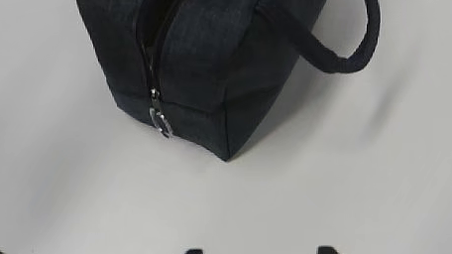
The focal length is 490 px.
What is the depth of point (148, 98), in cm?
38.6
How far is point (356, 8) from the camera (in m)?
0.52
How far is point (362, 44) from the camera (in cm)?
35.9
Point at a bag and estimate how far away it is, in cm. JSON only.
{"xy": [205, 39], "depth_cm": 31.1}
